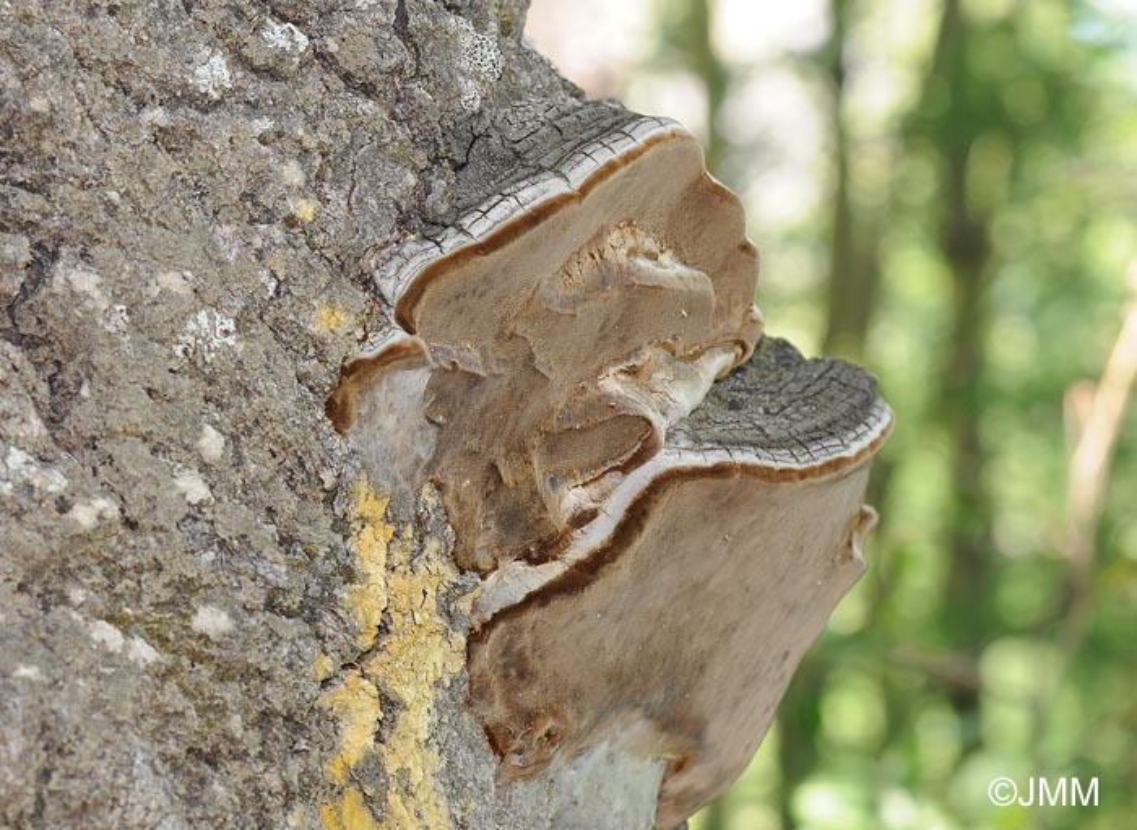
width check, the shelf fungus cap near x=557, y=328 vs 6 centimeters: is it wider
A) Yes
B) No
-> A
